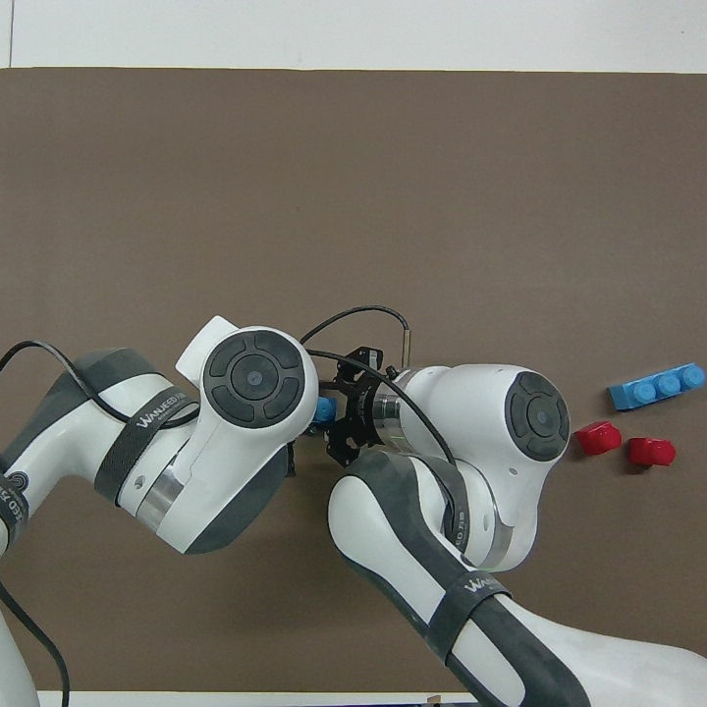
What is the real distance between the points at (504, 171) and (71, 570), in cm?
75.0
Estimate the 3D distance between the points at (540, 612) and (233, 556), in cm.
38.1
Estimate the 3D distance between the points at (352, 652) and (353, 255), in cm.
49.4
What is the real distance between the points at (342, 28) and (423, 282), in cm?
36.6
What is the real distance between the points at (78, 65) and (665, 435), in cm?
89.8
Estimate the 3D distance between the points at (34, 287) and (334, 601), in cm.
54.7
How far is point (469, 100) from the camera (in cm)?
89.0
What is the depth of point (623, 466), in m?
0.84
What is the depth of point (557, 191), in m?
0.88
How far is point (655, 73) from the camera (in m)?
0.90
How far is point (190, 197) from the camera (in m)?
0.88
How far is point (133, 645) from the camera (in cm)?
81.8
